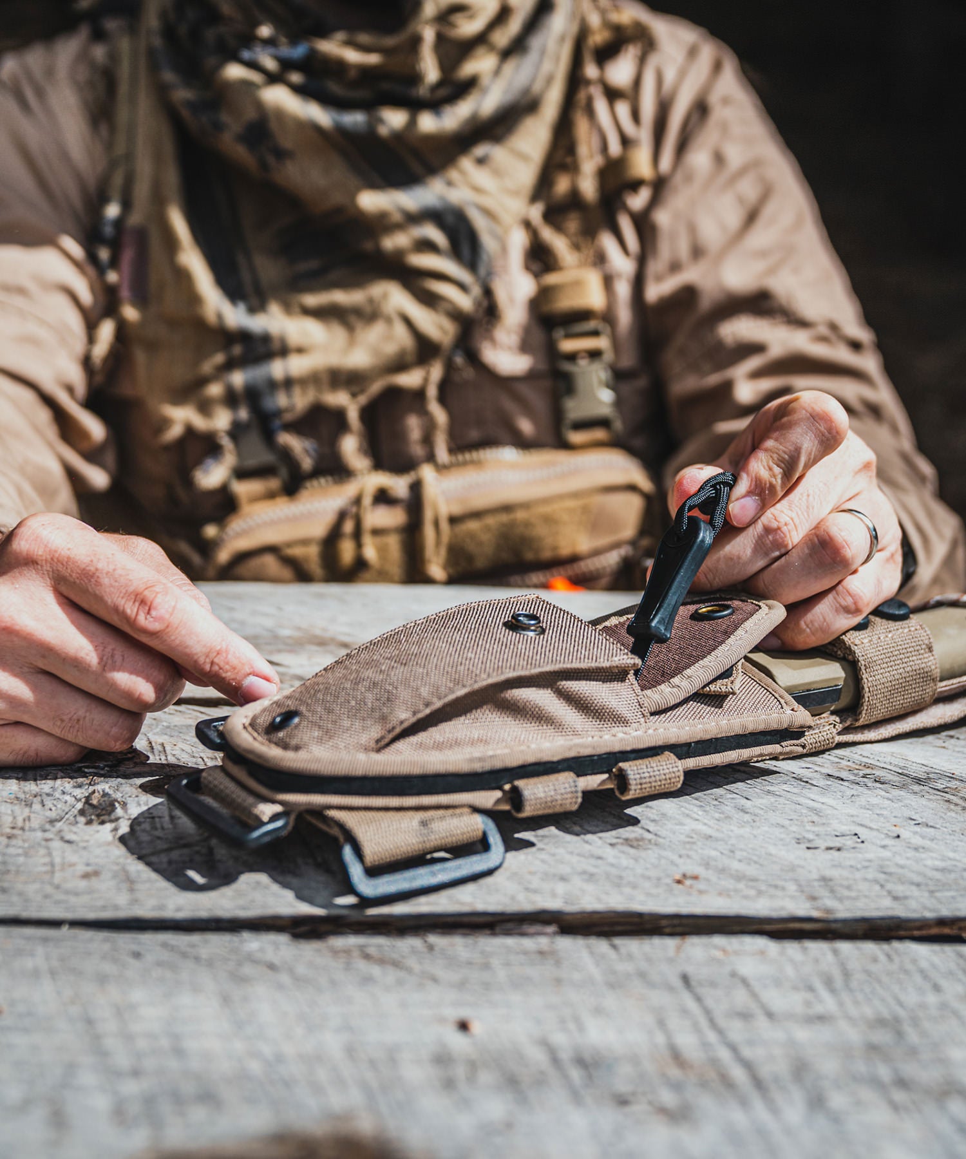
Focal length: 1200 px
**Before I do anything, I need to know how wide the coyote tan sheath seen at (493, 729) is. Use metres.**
Looks like 0.084m.

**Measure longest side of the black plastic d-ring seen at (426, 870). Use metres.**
0.047m end to end.

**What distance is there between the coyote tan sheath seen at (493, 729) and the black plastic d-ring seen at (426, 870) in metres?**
My estimate is 0.053m.

